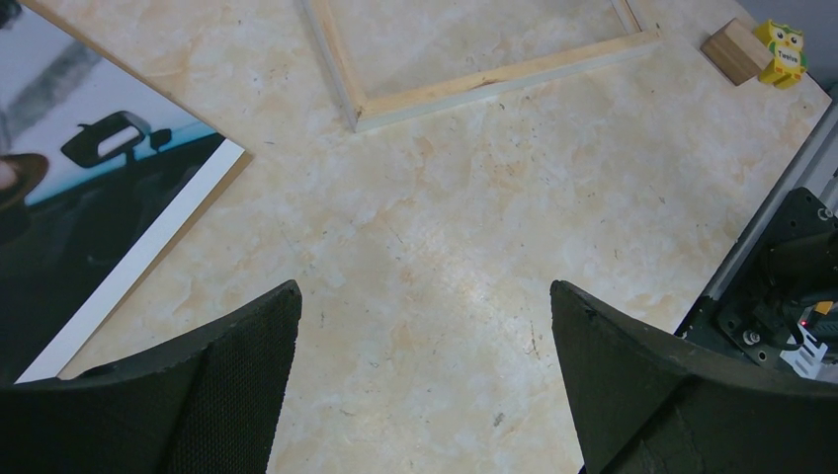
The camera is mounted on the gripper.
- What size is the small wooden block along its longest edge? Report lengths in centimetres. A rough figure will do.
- Approximately 6 cm
